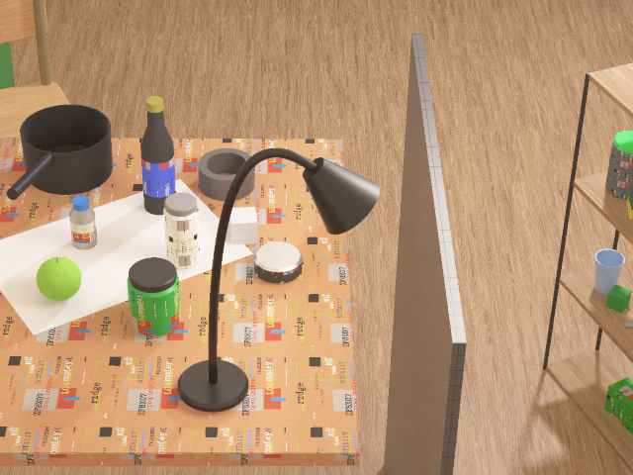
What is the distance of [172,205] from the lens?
8.632 ft

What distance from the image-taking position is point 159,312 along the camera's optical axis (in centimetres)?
251.9

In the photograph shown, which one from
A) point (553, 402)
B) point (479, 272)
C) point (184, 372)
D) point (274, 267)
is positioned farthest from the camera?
point (479, 272)

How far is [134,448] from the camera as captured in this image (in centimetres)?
234.6

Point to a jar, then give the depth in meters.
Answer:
(182, 230), 2.642 meters

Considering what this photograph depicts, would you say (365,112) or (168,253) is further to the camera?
(365,112)

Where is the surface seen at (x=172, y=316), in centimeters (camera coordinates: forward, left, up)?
(254.1, 24.0, -13.1)

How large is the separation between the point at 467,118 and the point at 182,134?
89.9 cm

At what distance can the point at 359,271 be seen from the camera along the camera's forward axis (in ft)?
13.765

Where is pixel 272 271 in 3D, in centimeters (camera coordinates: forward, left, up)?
(265.1, 7.6, -5.9)

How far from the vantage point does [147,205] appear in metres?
2.823

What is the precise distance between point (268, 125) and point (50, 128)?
1.851m

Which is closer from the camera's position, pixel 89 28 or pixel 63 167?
pixel 63 167

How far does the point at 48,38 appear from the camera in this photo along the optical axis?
5175 mm

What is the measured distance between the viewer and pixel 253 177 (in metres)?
2.883

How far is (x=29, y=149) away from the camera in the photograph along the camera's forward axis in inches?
111.76

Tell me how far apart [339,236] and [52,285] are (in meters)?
0.536

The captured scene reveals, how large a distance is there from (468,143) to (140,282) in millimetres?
2365

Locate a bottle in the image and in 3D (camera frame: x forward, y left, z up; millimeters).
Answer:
(83,224), at (2704, 413, 24)
